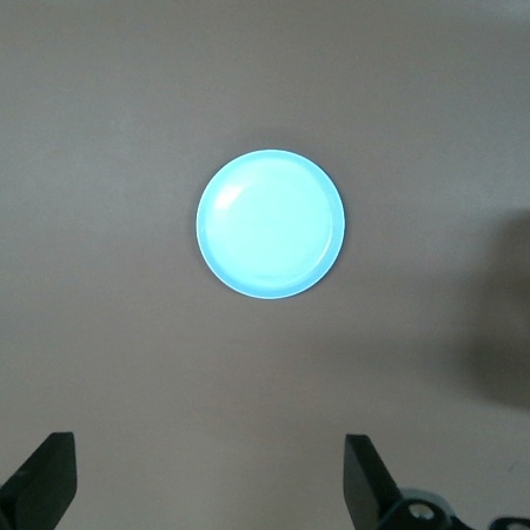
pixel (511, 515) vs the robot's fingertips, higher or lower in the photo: lower
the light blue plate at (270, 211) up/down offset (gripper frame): up 12 centimeters
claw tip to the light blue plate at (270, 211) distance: 45 centimeters
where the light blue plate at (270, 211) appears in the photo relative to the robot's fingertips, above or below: above
